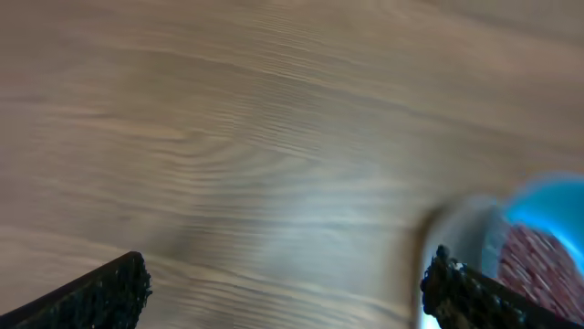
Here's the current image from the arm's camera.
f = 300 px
Is the bowl at pixel (547, 197) left or right of the robot hand? Answer: That's right.
In this picture, how far from the camera is the bowl at pixel (547, 197)? Answer: Somewhere near 246 millimetres.
